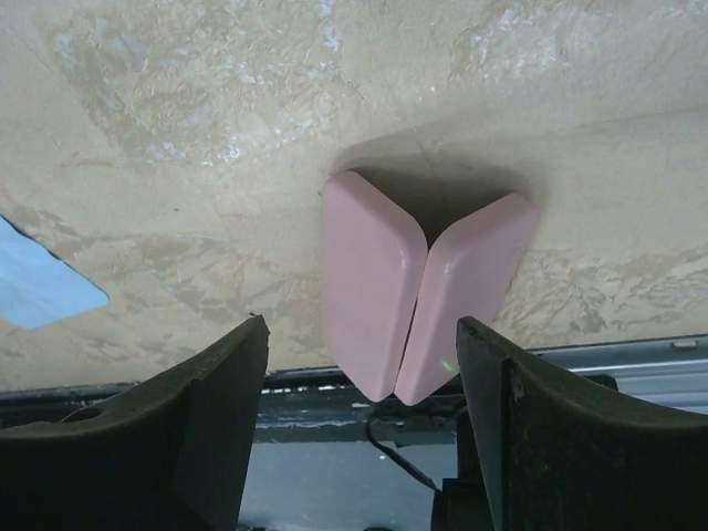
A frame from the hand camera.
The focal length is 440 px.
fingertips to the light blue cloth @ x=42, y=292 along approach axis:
5 inches
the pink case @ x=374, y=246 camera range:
8 inches
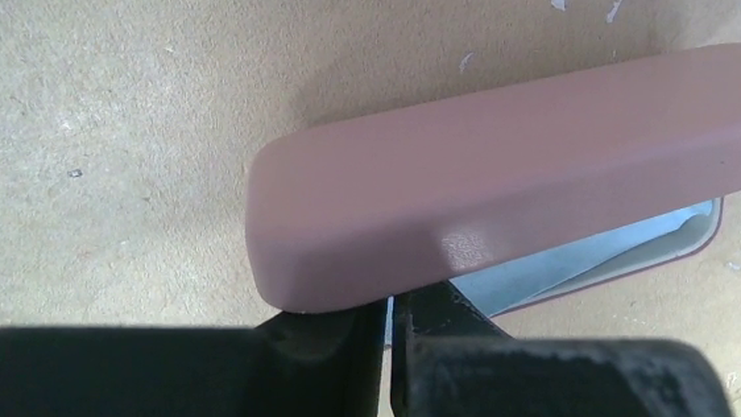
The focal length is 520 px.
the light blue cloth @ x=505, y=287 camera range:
8 inches
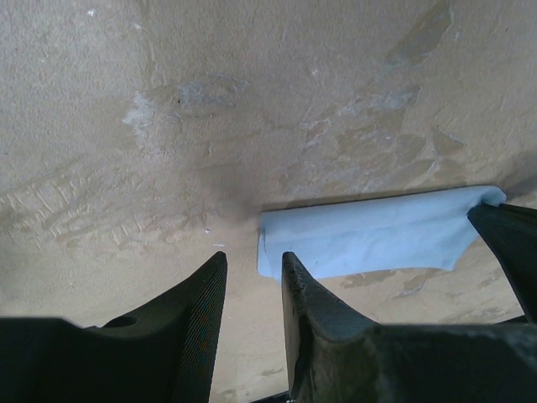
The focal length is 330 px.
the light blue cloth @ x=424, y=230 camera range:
7 inches
